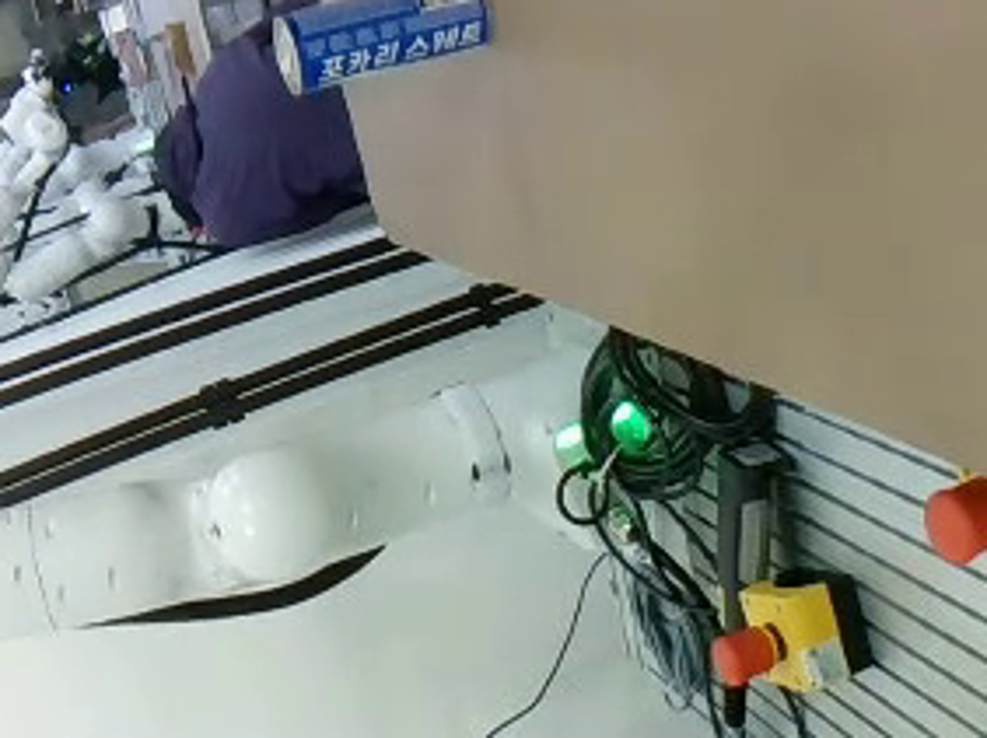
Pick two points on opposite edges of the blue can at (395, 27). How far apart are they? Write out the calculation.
Physical span ≈ 14.0 cm
Edge pixels: (277, 60), (487, 2)
Apparent span = √((487 - 277)² + (60 - 2)²) = 218 px
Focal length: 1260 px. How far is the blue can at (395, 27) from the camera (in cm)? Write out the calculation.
Distance from the camera = focal length · physical span / apparent span = 1260 · 14.0 / 218 = 80.9 cm
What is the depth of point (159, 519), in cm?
100.2
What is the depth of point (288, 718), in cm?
178.6
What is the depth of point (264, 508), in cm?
100.0
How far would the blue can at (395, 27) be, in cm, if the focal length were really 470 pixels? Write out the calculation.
Distance from the camera = focal length · physical span / apparent span = 470 · 14.0 / 218 = 30.2 cm
